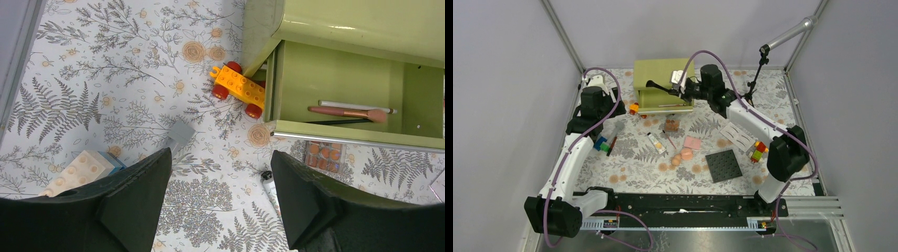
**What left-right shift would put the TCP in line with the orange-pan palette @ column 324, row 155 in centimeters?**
17.9 right

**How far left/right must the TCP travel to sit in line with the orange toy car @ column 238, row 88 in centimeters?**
2.6 right

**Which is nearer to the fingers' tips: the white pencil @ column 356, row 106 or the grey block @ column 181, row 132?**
grey block

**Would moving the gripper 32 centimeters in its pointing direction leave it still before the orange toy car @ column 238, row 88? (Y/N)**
N

